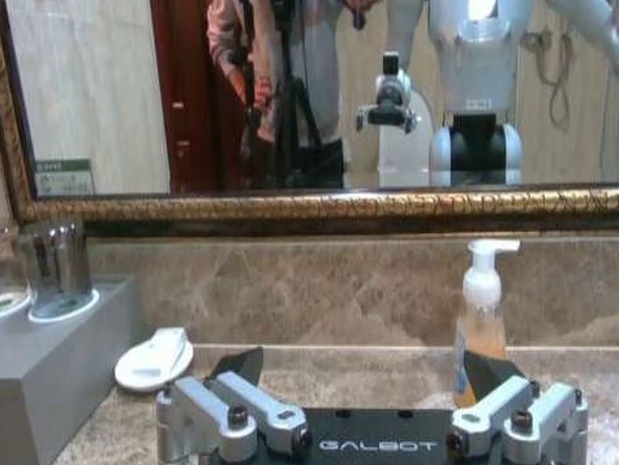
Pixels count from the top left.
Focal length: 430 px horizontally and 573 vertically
Operator: Could you estimate how far the surface at x=57, y=394 is from the camera?
[A] 21.8 cm
[B] 10.9 cm
[C] 43.6 cm
Robot: C
Operator: How much distance lies between the surface at x=57, y=394 and the surface at x=531, y=103, point to point?
[A] 131.4 cm
[B] 216.3 cm
Robot: B
Operator: Range to the surface at x=542, y=117?
[A] 201.0 cm
[B] 326.9 cm
Robot: A
Operator: I need the actual distance from the surface at x=542, y=117 to the surface at x=488, y=413, not the on-screen one.
[A] 225.0 cm
[B] 360.9 cm
Robot: A
Operator: Estimate depth: the surface at x=531, y=103.
[A] 200.8 cm
[B] 112.0 cm
[C] 34.9 cm
[D] 62.5 cm
Robot: A
Operator: In three-dimensional space, how far apart are the surface at x=321, y=89 and the surface at x=284, y=440?
[A] 203.9 cm
[B] 48.2 cm
[C] 78.0 cm
[D] 126.1 cm
Robot: D
Operator: Checking: how far is the surface at x=488, y=413 from my camera right now?
[A] 5.9 cm
[B] 23.1 cm
[C] 11.7 cm
Robot: C
